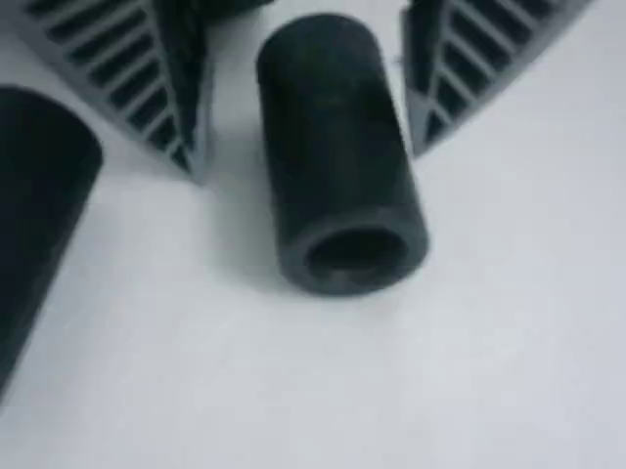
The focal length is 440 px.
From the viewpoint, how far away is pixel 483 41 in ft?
0.22

